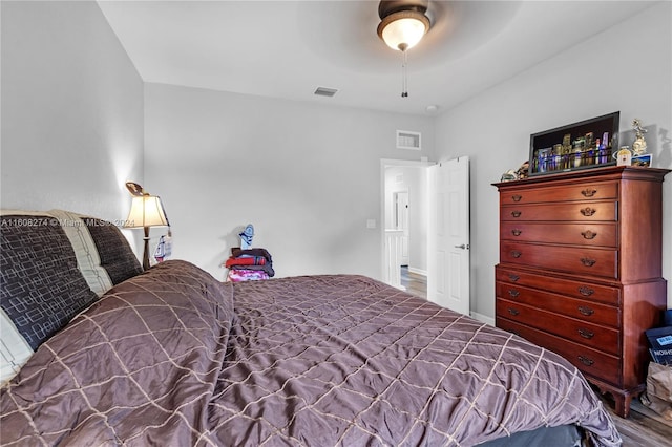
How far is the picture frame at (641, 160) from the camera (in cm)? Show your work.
Opposite edges: (631, 159), (652, 160)
True size ≈ 14.7 cm
Size in the image = √((652 − 631)² + (160 − 159)²) = 21 px
Focal length ≈ 310 px
Depth = focal length × true size ÷ size in the image = 310 × 14.7 ÷ 21 = 217.0 cm
